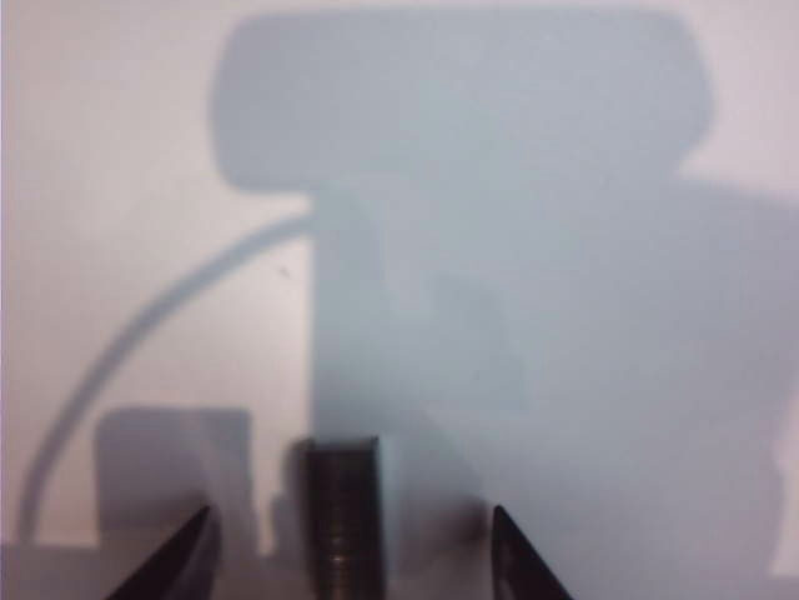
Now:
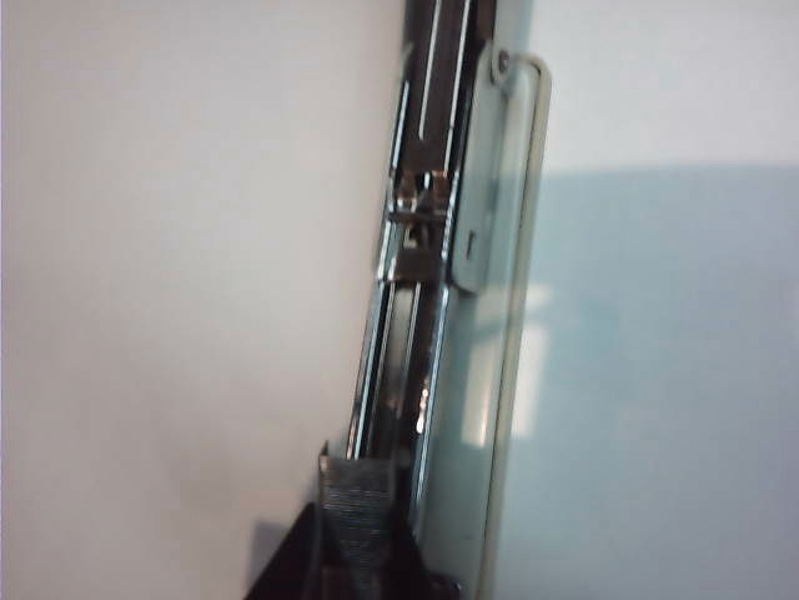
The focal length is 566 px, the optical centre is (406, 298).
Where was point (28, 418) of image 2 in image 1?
out of view
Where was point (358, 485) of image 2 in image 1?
moved
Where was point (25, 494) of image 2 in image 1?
out of view
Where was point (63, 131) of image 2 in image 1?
out of view
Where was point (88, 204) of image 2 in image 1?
out of view
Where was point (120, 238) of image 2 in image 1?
out of view
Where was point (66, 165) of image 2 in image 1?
out of view
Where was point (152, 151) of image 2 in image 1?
out of view
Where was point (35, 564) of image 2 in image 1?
out of view
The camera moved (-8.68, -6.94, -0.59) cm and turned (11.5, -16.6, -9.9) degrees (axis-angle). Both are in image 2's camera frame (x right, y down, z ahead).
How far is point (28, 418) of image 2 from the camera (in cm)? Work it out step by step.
In image 1: out of view, so can't triangulate
Estimated depth ≈ 19.5 cm
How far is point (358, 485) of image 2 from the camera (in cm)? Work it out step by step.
In image 1: it moved, so can't triangulate
Estimated depth ≈ 9.6 cm
